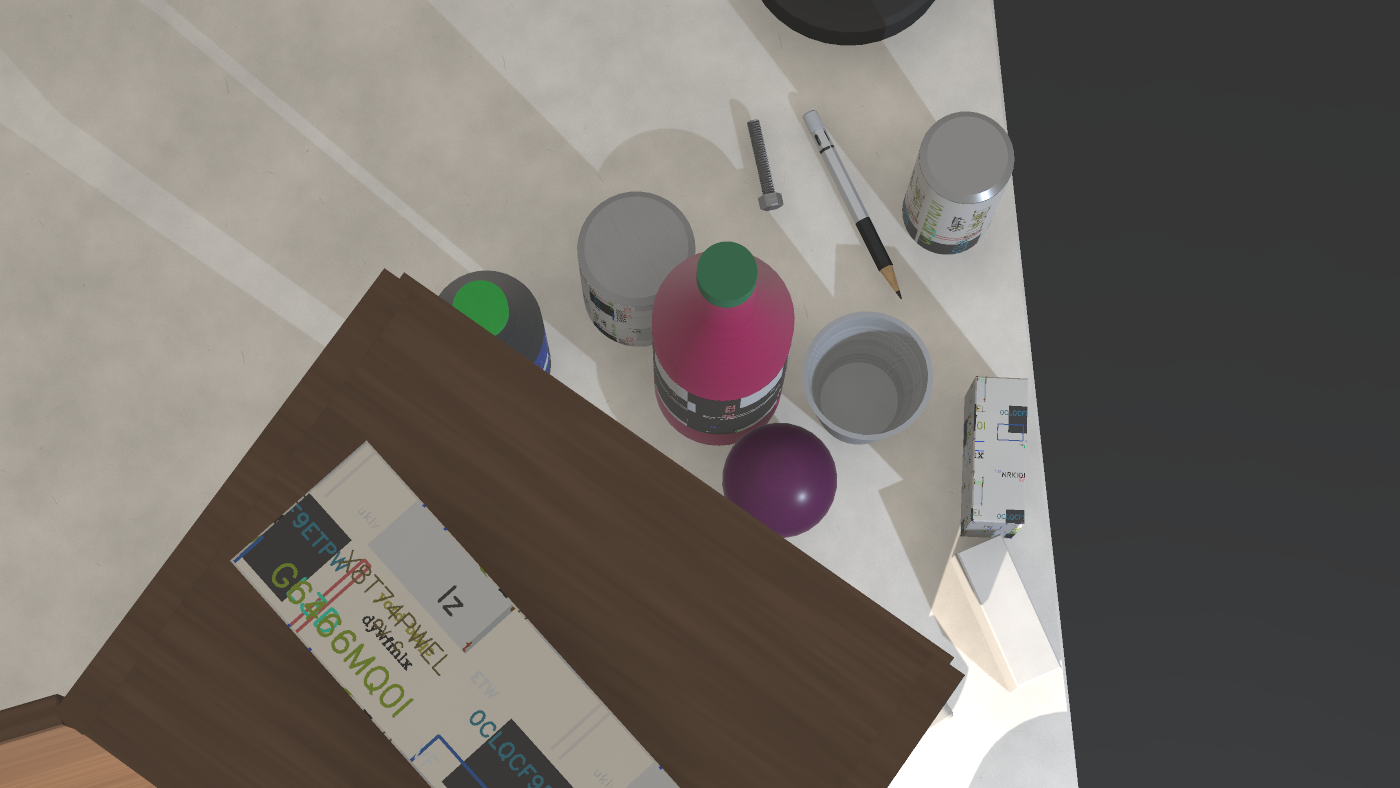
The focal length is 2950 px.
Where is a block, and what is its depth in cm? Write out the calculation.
Location: (1005, 613)
Endpoints: (975, 545), (1035, 680)
Apparent size = √((1035 - 975)² + (680 - 545)²) = 148 px
Physical size ≈ 8.4 cm
Depth = focal length × physical size / apparent size = 2950 × 8.4 / 148 = 167.4 cm
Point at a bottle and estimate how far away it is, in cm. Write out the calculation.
Location: (721, 344)
Endpoints: (653, 343), (790, 343)
Apparent size = 790 - 653 = 137 px
Physical size ≈ 7.2 cm
Depth = focal length × physical size / apparent size = 2950 × 7.2 / 137 = 155.0 cm
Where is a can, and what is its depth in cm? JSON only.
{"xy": [630, 261], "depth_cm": 163.6}
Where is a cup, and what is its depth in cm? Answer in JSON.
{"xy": [867, 377], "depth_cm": 174.6}
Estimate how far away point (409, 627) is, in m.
1.01
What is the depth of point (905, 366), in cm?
170.9
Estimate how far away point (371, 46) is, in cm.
178.4
